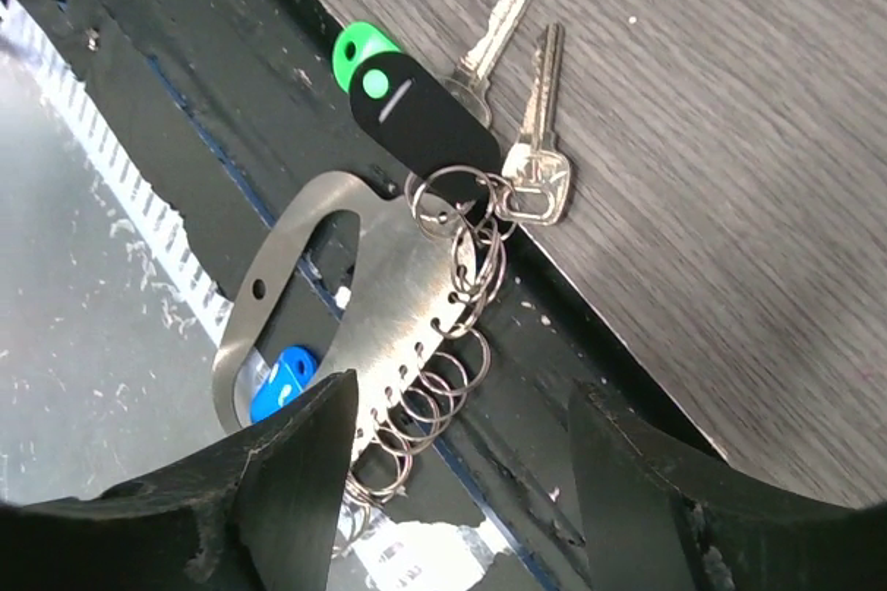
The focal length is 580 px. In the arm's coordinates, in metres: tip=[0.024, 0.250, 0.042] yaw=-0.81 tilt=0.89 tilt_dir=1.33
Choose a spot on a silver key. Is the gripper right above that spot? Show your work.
Silver key: at (537, 171)
Where the gripper would land: (514, 372)
Offset right in the picture ≈ 0.008 m
Offset up in the picture ≈ 0.058 m
Picture right, in the arm's axes = (cos(yaw), sin(yaw)) = (cos(-0.81), sin(-0.81)) = (0.689, -0.724)
Picture up, in the arm's axes = (-sin(yaw), cos(yaw)) = (0.724, 0.689)
Move = offset right × picture right + offset up × picture up = 0.008 × (0.689, -0.724) + 0.058 × (0.724, 0.689) = (0.048, 0.034) m
New position = tip + move = (0.024, 0.250) + (0.048, 0.034) = (0.072, 0.284) m
Length of the move = √(0.048² + 0.034²) = 0.059 m
Lined up (within 0.02 m)? 0.059 ≥ 0.02, so no
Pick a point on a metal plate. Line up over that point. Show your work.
Metal plate: at (401, 285)
Where the gripper would land: (514, 372)
Offset right in the picture ≈ -0.036 m
Offset up in the picture ≈ 0.025 m
Picture right, in the arm's axes = (cos(yaw), sin(yaw)) = (cos(-0.81), sin(-0.81)) = (0.689, -0.724)
Picture up, in the arm's axes = (-sin(yaw), cos(yaw)) = (0.724, 0.689)
Move = offset right × picture right + offset up × picture up = -0.036 × (0.689, -0.724) + 0.025 × (0.724, 0.689) = (-0.007, 0.043) m
New position = tip + move = (0.024, 0.250) + (-0.007, 0.043) = (0.017, 0.293) m
Length of the move = √((-0.007)² + 0.043²) = 0.044 m
Lined up to begin with (within 0.02 m)? 0.044 ≥ 0.02, so no
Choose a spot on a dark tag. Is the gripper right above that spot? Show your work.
Dark tag: at (401, 106)
Where the gripper would land: (514, 372)
Offset right in the picture ≈ -0.015 m
Offset up in the picture ≈ 0.073 m
Picture right, in the arm's axes = (cos(yaw), sin(yaw)) = (cos(-0.81), sin(-0.81)) = (0.689, -0.724)
Picture up, in the arm's axes = (-sin(yaw), cos(yaw)) = (0.724, 0.689)
Move = offset right × picture right + offset up × picture up = -0.015 × (0.689, -0.724) + 0.073 × (0.724, 0.689) = (0.043, 0.061) m
New position = tip + move = (0.024, 0.250) + (0.043, 0.061) = (0.067, 0.311) m
Length of the move = √(0.043² + 0.061²) = 0.075 m
Lined up (within 0.02 m)? 0.075 ≥ 0.02, so no
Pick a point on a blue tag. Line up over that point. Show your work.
Blue tag: at (294, 369)
Where the gripper would land: (514, 372)
Offset right in the picture ≈ -0.087 m
Offset up in the picture ≈ -0.009 m
Picture right, in the arm's axes = (cos(yaw), sin(yaw)) = (cos(-0.81), sin(-0.81)) = (0.689, -0.724)
Picture up, in the arm's axes = (-sin(yaw), cos(yaw)) = (0.724, 0.689)
Move = offset right × picture right + offset up × picture up = -0.087 × (0.689, -0.724) + (-0.009) × (0.724, 0.689) = (-0.066, 0.057) m
New position = tip + move = (0.024, 0.250) + (-0.066, 0.057) = (-0.042, 0.307) m
Length of the move = √((-0.066)² + 0.057²) = 0.087 m
Lined up to begin with (within 0.02 m)? 0.087 ≥ 0.02, so no
